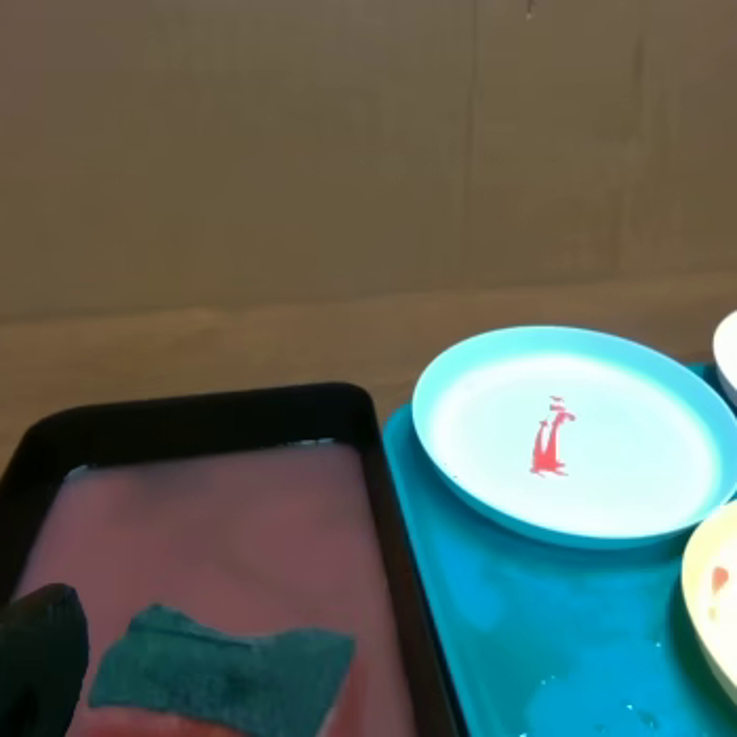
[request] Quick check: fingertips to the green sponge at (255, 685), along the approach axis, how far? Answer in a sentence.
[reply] The forward distance from the fingertips along the gripper's axis to the green sponge at (255, 685) is 0.100 metres.
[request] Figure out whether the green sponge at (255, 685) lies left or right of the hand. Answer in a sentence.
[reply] Relative to the gripper, the green sponge at (255, 685) is on the left.
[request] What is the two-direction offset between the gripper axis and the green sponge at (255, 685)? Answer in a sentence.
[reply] The sideways and vertical offset from the gripper's axis to the green sponge at (255, 685) is 0.058 metres to the left and 0.133 metres down.
